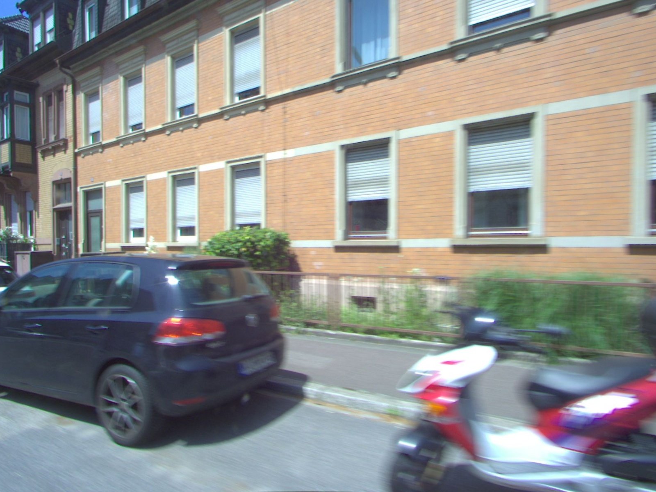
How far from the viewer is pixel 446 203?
23.7 ft

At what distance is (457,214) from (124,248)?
1038cm

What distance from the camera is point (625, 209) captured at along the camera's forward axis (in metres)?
5.94

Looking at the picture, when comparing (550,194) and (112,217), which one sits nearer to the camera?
(550,194)

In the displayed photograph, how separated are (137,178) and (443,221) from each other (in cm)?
945

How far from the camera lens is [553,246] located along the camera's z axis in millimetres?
6389

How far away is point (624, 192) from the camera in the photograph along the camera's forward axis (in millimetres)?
5934

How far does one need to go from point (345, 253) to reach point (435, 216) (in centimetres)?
195

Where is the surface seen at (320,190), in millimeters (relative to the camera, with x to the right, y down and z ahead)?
(-167, -1144, 8602)

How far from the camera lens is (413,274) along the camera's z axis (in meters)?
6.25

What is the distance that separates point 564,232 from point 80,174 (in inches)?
582

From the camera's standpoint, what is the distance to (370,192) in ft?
26.9

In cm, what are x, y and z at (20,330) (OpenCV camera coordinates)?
(-290, 77, 362)

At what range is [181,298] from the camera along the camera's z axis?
3.20 m

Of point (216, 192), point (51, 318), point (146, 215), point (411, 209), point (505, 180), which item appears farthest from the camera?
point (146, 215)

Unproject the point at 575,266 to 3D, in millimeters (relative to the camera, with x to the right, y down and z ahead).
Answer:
(3688, 301, 6236)

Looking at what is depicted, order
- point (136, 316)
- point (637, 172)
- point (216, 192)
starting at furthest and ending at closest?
point (216, 192)
point (637, 172)
point (136, 316)

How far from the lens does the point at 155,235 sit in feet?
38.4

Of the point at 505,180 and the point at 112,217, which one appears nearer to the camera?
the point at 505,180

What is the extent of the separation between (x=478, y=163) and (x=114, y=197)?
1119 centimetres

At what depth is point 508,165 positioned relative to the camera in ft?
22.5

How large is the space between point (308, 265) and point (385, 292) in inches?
76.1
